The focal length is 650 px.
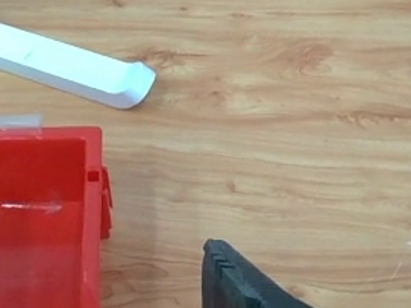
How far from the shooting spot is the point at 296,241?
436 millimetres

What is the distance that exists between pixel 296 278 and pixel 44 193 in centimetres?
17.1

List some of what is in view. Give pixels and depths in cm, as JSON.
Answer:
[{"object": "red bin", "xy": [5, 284], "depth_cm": 40.3}]

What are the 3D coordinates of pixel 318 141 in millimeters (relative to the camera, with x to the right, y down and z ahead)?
(78, -8, 478)

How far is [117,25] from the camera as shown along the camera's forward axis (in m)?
0.530

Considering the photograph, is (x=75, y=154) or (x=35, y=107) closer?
(x=75, y=154)

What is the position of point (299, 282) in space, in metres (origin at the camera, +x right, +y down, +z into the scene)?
(0.058, 0.081, 0.421)

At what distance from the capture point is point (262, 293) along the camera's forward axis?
0.110 meters

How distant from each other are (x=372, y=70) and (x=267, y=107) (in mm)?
86

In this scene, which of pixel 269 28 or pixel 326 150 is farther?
pixel 269 28

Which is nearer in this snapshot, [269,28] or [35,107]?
[35,107]

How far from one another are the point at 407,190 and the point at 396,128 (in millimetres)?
51

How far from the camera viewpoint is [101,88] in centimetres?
46.9

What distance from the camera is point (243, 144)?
1.553ft

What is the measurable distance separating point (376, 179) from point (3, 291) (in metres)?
0.260

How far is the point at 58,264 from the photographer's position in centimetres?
41.3

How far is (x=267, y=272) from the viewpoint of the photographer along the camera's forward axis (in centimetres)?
42.4

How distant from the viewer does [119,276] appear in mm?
416
